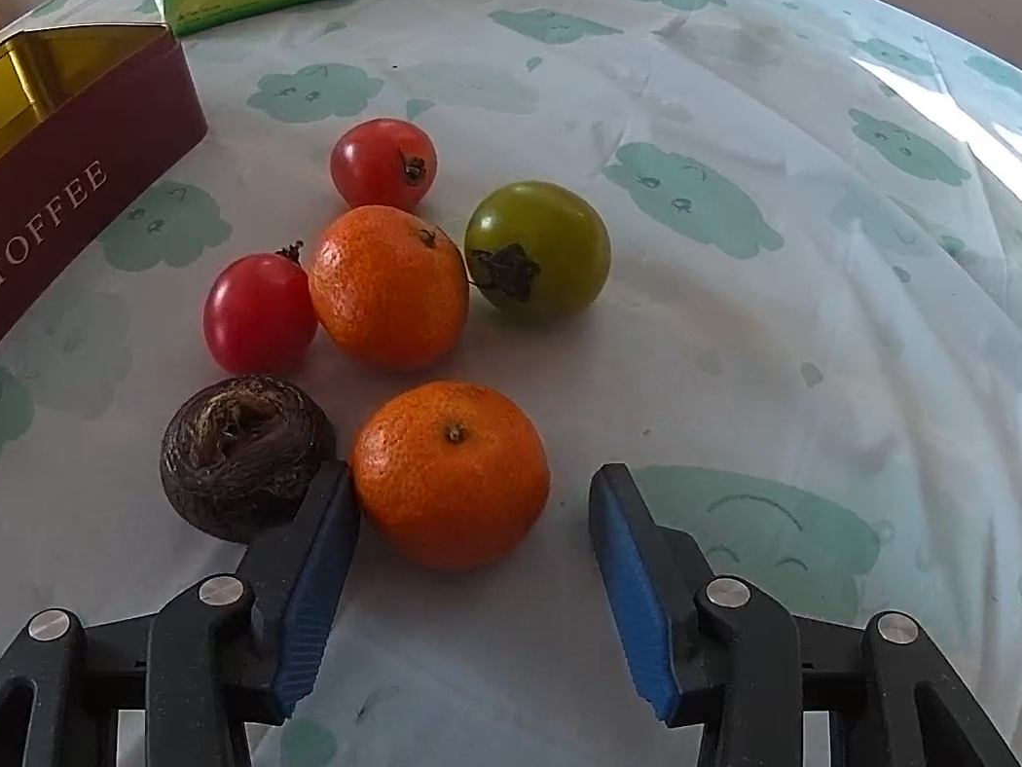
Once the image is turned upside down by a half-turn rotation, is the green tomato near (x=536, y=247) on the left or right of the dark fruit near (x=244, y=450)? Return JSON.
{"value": "left"}
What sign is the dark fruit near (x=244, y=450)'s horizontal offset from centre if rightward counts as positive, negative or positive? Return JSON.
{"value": "negative"}
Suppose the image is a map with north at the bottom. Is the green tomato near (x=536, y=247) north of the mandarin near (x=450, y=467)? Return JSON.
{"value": "no"}
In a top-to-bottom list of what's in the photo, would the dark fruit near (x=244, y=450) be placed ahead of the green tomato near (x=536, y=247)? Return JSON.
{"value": "no"}
